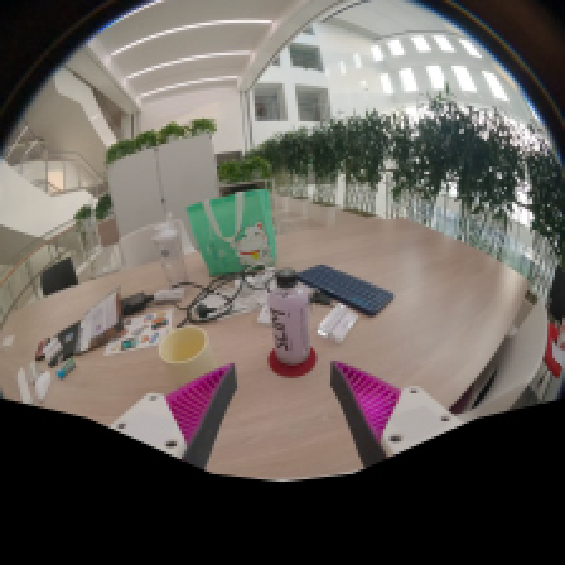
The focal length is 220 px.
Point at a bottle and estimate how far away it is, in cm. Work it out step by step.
Position in the image: (288, 303)
Edges: (271, 317), (308, 317)
Apparent span = 308 - 271 = 37 px
Actual span ≈ 5.9 cm
Depth = focal length * actual span / apparent span = 220 * 5.9 / 37 = 35.1 cm
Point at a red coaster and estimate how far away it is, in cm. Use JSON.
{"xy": [306, 366], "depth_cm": 37.7}
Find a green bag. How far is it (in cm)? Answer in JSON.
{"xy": [235, 233], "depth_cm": 66.6}
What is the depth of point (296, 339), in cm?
34.9
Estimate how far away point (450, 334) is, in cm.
38.4
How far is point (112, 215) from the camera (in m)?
2.330
